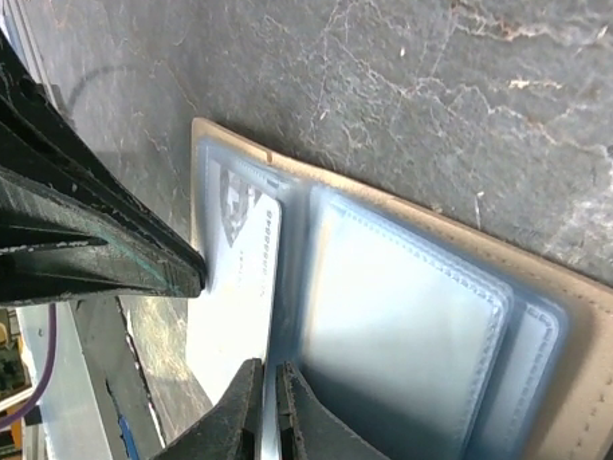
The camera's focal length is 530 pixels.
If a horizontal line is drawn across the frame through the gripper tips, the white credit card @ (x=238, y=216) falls above it.
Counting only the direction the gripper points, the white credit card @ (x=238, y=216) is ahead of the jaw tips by 3.7 cm.
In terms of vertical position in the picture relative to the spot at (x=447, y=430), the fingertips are further up.
